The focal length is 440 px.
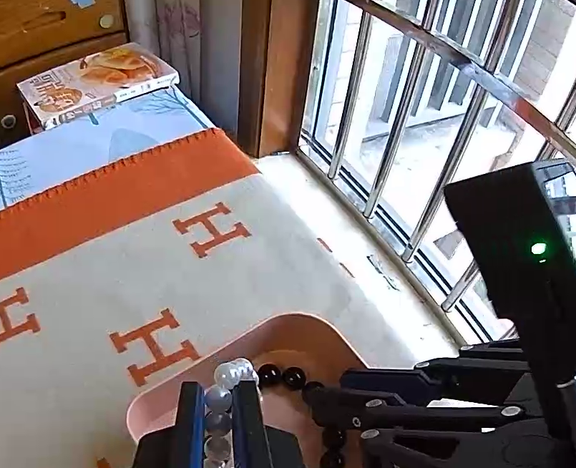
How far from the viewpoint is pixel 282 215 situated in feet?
1.20

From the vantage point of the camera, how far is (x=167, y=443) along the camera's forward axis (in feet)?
0.27

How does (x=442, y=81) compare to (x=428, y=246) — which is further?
(x=428, y=246)

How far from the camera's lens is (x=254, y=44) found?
77.4cm

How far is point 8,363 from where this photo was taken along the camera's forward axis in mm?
247

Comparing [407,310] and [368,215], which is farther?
[368,215]

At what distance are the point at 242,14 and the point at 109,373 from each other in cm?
71.6

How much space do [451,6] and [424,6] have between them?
4.3 cm

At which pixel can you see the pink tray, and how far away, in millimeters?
(283, 321), 256 millimeters

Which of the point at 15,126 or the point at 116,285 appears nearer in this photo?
the point at 116,285

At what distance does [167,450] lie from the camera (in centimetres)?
8.0

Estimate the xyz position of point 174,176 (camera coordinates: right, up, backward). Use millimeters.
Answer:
(-99, 52, -380)

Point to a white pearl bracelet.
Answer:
[221, 447]

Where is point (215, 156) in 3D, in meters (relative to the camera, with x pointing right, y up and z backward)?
(-0.066, 0.073, -0.404)

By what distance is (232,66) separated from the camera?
2.890 feet

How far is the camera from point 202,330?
28.7 cm

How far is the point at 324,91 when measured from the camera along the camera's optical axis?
2.771 feet

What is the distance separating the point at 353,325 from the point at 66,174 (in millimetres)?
288

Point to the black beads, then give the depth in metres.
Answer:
[295, 376], 0.263 metres

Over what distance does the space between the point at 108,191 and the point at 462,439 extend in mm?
336
